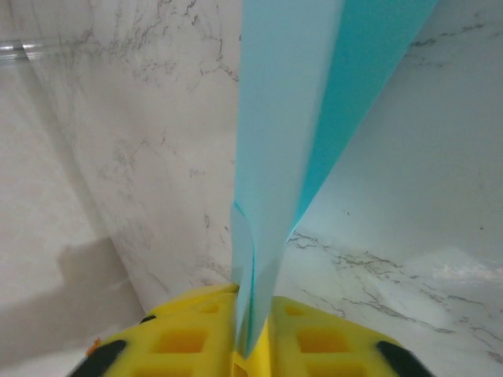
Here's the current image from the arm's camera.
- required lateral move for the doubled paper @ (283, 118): Right
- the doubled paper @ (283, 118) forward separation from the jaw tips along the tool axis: 5.6 centimeters
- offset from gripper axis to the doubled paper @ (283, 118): 1.2 centimeters right, then 4.6 centimeters up
